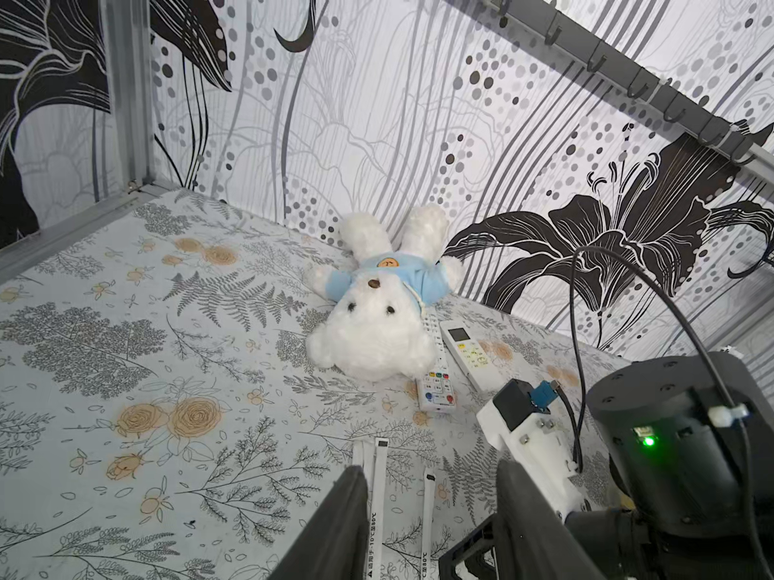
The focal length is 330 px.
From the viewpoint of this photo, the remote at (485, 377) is 48.4 centimetres away.
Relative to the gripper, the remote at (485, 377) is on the right.
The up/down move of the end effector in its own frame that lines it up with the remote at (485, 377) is 23.7 centimetres down.
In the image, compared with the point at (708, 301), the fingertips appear lower.
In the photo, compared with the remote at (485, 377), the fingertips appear lower.
